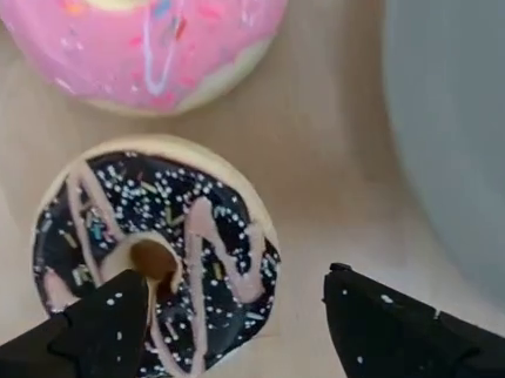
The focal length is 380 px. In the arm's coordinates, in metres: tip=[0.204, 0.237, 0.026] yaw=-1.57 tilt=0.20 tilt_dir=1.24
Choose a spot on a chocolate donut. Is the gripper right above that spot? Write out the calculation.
Chocolate donut: at (156, 254)
Going straight down, the gripper lands at: (235, 277)
Error right in the picture: about -0.025 m
Error up in the picture: about 0.003 m
Picture right, in the arm's axes = (cos(yaw), sin(yaw)) = (cos(-1.57), sin(-1.57)) = (0.001, -1.000)
Picture up, in the arm's axes = (-sin(yaw), cos(yaw)) = (1.000, 0.001)
Move = error right * picture right + error up * picture up = -0.025 * (0.001, -1.000) + 0.003 * (1.000, 0.001) = (0.003, 0.025) m
New position = tip + move = (0.204, 0.237) + (0.003, 0.025) = (0.207, 0.262) m
Distance to move = sqrt(0.003^2 + 0.025^2) = 0.025 m
Lined up (within 0.02 m)? 0.025 >= 0.02, so no
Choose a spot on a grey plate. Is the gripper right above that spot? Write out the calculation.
Grey plate: at (491, 140)
Going straight down, the gripper lands at: (235, 277)
Error right in the picture: about 0.073 m
Error up in the picture: about 0.038 m
Picture right, in the arm's axes = (cos(yaw), sin(yaw)) = (cos(-1.57), sin(-1.57)) = (0.001, -1.000)
Picture up, in the arm's axes = (-sin(yaw), cos(yaw)) = (1.000, 0.001)
Move = error right * picture right + error up * picture up = 0.073 * (0.001, -1.000) + 0.038 * (1.000, 0.001) = (0.038, -0.073) m
New position = tip + move = (0.204, 0.237) + (0.038, -0.073) = (0.242, 0.164) m
Distance to move = sqrt(0.038^2 + (-0.073)^2) = 0.082 m
Lined up (within 0.02 m)? 0.082 >= 0.02, so no
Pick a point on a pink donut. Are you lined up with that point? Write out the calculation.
Pink donut: at (145, 47)
Going straight down, the gripper lands at: (235, 277)
Error right in the picture: about -0.024 m
Error up in the picture: about 0.062 m
Picture right, in the arm's axes = (cos(yaw), sin(yaw)) = (cos(-1.57), sin(-1.57)) = (0.001, -1.000)
Picture up, in the arm's axes = (-sin(yaw), cos(yaw)) = (1.000, 0.001)
Move = error right * picture right + error up * picture up = -0.024 * (0.001, -1.000) + 0.062 * (1.000, 0.001) = (0.062, 0.024) m
New position = tip + move = (0.204, 0.237) + (0.062, 0.024) = (0.266, 0.261) m
Distance to move = sqrt(0.062^2 + 0.024^2) = 0.066 m
Lined up (within 0.02 m)? 0.066 >= 0.02, so no
